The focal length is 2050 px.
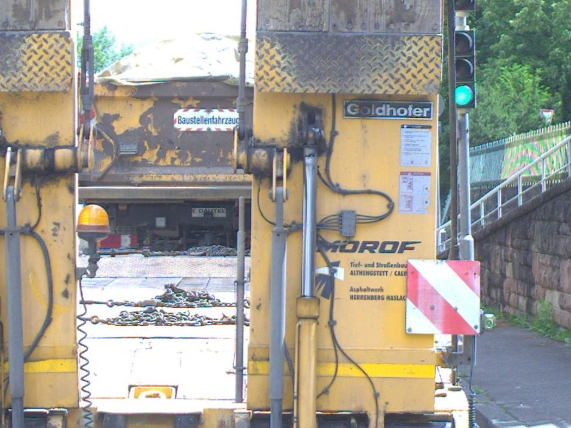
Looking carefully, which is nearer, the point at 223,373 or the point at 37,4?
the point at 37,4

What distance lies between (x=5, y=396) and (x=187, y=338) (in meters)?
2.14

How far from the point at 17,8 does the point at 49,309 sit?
1.13 metres

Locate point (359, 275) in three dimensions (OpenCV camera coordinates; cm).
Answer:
(28, 23, 775)

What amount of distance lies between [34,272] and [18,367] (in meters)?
0.36

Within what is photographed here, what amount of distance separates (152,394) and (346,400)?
91 cm

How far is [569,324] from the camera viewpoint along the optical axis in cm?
1909

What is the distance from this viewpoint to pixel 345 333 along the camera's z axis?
773cm

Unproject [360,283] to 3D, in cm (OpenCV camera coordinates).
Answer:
(28, 26, 775)

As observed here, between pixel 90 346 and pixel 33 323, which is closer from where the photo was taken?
pixel 33 323

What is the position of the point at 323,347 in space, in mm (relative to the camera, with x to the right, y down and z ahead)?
(142, 498, 7673)

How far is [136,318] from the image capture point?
1114 cm

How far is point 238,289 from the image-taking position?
46.5 feet

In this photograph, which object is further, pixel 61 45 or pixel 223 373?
pixel 223 373

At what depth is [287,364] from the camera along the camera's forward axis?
7.63 meters

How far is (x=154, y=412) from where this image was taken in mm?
8060

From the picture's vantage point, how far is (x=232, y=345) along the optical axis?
368 inches

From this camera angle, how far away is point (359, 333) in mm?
7782

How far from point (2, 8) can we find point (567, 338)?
12.2 meters

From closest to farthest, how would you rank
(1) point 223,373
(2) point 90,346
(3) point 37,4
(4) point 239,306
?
(3) point 37,4 → (1) point 223,373 → (2) point 90,346 → (4) point 239,306

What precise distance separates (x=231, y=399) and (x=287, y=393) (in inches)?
22.5

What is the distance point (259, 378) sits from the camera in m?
7.73

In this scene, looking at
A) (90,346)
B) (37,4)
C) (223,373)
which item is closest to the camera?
(37,4)
